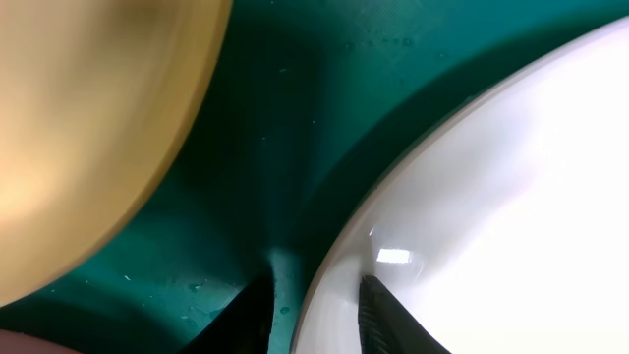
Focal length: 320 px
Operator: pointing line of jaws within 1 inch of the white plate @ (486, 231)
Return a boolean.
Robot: false
